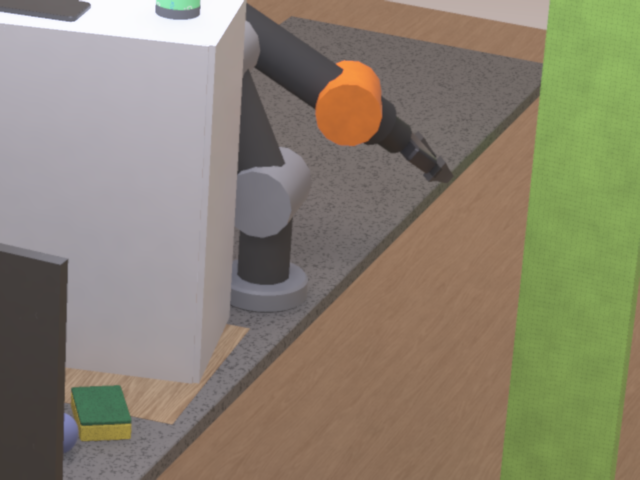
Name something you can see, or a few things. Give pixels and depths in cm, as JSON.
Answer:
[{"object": "sponge", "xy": [101, 413], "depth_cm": 339.4}]

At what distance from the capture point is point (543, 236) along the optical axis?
469.7cm

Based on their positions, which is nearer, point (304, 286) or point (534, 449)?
point (304, 286)

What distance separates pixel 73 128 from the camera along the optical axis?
3.437m

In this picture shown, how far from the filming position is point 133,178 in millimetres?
3451

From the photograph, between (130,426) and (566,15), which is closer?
(130,426)

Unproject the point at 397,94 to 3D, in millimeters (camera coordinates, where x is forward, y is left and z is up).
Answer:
(4723, -146, 274)

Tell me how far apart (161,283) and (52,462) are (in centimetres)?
54.9

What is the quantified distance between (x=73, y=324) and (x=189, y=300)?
176 mm

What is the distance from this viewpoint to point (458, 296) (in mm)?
6080

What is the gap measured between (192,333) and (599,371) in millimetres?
1419

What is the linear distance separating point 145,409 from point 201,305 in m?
0.166

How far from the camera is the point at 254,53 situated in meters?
3.740

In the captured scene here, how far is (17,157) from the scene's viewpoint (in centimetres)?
346.7

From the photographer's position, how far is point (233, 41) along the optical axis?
11.495 feet

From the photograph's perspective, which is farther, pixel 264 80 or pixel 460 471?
pixel 460 471

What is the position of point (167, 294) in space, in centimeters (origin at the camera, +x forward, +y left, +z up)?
(351.2, 21.4, -7.6)

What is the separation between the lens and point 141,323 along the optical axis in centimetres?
353.6
